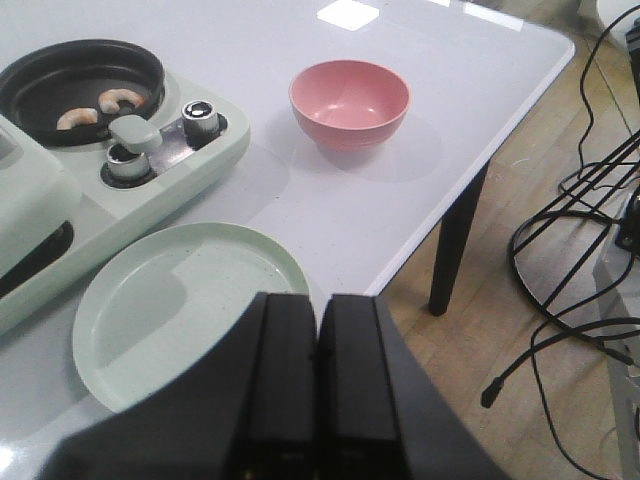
Q1. Could you work out the distance between the surface at (162, 413) and the surface at (532, 52)? Tell me briefly.
A1. It's about 783 mm.

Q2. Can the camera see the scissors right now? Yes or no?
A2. no

